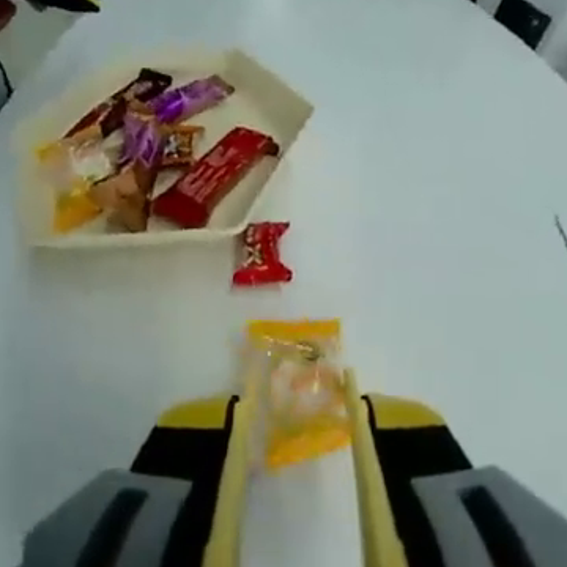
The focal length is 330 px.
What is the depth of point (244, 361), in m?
0.157
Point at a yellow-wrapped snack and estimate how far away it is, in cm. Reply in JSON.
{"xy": [293, 358], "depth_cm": 14.2}
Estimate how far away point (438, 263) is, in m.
0.210
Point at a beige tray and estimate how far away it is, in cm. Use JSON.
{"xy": [265, 106], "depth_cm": 23.4}
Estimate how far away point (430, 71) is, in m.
0.371
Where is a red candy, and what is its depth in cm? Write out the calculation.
Pixel: (262, 266)
Opposite edges: (263, 222), (263, 284)
Size in pixels = 284 − 222 = 62 px
True size ≈ 3.5 cm
Depth = focal length × true size ÷ size in pixels = 330 × 3.5 ÷ 62 = 18.6 cm
